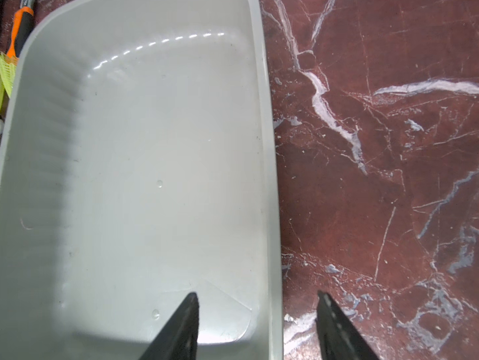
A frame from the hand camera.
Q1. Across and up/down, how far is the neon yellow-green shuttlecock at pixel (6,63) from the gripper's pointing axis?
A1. Shift 33.6 centimeters to the left and 8.0 centimeters up.

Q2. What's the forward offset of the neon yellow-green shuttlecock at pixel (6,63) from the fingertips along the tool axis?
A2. 26.3 centimeters along the approach axis.

